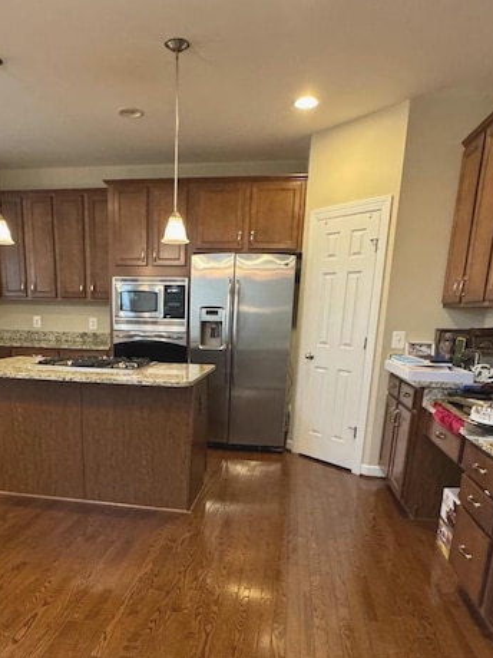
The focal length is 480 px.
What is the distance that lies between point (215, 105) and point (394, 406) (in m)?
2.57

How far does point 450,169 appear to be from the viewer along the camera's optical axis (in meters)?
4.05

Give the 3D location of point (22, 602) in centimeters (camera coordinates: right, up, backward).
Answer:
(-103, -126, -192)

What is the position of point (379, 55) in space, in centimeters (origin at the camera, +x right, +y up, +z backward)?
(73, 150, -335)

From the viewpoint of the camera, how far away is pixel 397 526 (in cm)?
304

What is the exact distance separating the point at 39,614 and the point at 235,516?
1.44 metres

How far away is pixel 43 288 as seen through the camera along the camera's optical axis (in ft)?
17.9

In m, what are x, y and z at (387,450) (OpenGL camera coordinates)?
(1.09, -0.98, -3.80)

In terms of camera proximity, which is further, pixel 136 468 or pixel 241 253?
pixel 241 253

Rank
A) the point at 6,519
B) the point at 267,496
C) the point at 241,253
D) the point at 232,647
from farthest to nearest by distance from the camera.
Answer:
the point at 241,253 > the point at 267,496 > the point at 6,519 > the point at 232,647

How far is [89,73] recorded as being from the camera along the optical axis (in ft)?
11.4

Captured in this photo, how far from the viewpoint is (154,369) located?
11.0 ft

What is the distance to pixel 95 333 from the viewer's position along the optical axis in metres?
5.66

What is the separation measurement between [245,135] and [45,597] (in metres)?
4.06

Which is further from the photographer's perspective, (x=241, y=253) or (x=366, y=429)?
(x=241, y=253)

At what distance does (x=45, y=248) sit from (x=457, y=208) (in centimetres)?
400

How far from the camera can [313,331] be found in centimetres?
462

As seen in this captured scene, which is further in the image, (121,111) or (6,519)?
(121,111)

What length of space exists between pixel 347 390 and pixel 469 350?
1024 millimetres

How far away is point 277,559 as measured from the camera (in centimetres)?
249

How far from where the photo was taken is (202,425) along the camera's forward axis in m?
3.47

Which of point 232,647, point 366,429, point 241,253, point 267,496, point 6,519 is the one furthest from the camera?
point 241,253

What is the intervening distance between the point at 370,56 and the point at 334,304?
1.73 metres
